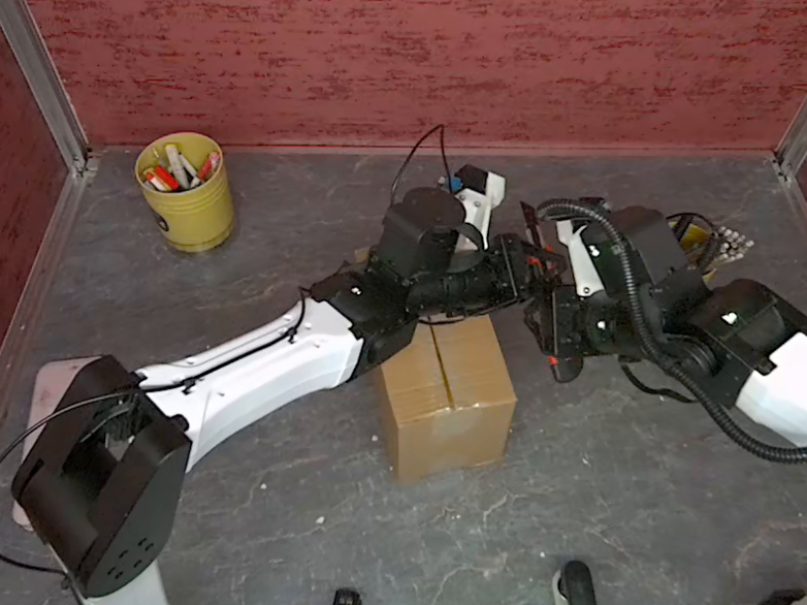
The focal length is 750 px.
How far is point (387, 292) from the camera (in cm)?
66.3
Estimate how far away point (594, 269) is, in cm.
61.5
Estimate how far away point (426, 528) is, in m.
0.858
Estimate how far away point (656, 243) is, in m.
0.571
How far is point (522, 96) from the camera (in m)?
1.174
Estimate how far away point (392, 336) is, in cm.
63.5
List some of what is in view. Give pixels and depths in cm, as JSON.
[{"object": "yellow-green pen holder cup", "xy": [195, 213], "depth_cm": 100.2}]
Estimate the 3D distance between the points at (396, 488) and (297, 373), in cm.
39.1
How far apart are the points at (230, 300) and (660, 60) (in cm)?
72.5
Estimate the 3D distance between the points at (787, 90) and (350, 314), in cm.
89.7
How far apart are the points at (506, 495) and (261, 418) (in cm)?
43.2
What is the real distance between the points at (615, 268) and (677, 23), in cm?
62.8
